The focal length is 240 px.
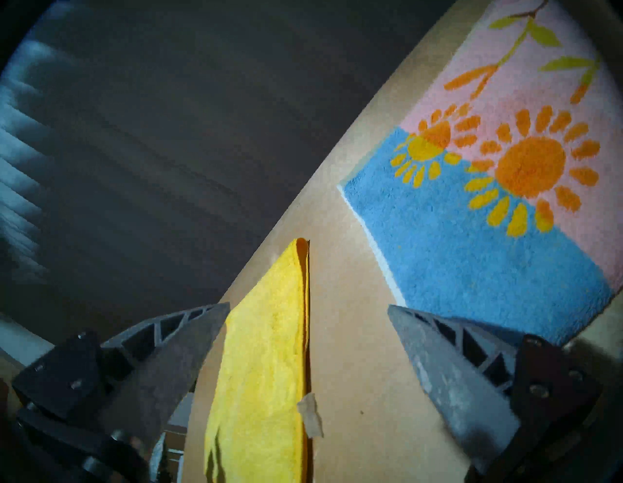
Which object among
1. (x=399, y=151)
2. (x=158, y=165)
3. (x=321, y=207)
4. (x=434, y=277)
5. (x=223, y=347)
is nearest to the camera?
(x=434, y=277)

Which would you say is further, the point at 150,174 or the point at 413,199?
the point at 150,174

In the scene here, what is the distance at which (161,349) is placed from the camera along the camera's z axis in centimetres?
6.7

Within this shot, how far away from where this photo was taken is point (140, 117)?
881mm

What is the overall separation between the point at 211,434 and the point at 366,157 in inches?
19.21

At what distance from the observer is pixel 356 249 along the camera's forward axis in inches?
10.38

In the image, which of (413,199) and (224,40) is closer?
(413,199)

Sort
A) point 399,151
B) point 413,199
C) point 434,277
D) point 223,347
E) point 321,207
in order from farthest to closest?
point 223,347 > point 321,207 > point 399,151 > point 413,199 > point 434,277

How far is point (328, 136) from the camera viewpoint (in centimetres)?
96.9

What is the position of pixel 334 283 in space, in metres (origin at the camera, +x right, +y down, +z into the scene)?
(0.030, 0.051, 0.271)

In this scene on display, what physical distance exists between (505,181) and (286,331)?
26.9 cm

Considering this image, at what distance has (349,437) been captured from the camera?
0.537ft

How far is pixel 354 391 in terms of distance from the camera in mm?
182

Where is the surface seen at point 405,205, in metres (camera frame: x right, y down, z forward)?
(0.090, -0.031, 0.213)

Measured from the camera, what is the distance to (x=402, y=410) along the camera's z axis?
0.468ft

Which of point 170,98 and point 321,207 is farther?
point 170,98

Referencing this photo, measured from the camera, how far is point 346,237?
0.29 m

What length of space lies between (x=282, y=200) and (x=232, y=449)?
3.337 ft

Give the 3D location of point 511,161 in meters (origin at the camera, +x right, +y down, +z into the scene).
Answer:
(0.136, -0.053, 0.137)

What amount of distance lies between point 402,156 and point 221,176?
0.99 m

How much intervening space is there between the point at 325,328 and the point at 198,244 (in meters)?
1.26

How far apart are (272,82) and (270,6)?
0.26 m

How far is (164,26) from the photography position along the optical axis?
660 millimetres
